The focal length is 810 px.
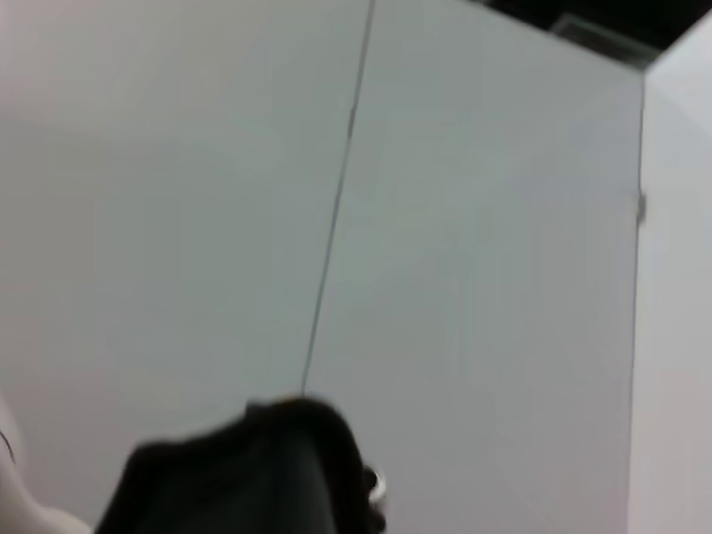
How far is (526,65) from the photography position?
105.9 centimetres

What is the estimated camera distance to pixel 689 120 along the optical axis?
39.38 inches

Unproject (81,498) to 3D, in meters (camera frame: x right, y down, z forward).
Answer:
(-0.252, 0.213, 0.761)

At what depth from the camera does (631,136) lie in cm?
108.5

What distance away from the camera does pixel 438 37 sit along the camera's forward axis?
1.024 m

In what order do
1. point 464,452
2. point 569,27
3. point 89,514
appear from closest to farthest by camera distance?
point 89,514, point 464,452, point 569,27

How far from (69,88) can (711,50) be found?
0.742m

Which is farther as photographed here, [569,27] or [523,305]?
[569,27]

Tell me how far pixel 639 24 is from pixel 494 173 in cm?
269.2

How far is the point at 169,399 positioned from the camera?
31.79 inches

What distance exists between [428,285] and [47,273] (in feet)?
1.318

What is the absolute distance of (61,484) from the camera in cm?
75.9

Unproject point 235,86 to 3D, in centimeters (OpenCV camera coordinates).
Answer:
(-13.5, -20.1, 91.3)

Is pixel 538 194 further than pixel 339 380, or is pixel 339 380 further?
pixel 538 194

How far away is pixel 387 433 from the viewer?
0.865 meters

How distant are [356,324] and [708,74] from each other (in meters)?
0.523

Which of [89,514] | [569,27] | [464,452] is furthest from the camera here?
[569,27]

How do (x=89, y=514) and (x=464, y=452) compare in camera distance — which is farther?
(x=464, y=452)

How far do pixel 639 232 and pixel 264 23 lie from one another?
53.3cm

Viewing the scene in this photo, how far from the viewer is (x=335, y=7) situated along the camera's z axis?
98.5 centimetres

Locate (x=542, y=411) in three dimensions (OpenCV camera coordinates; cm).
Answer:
(21.2, 16.4, 92.7)

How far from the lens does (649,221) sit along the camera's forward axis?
1.031 metres

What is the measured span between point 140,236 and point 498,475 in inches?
17.97
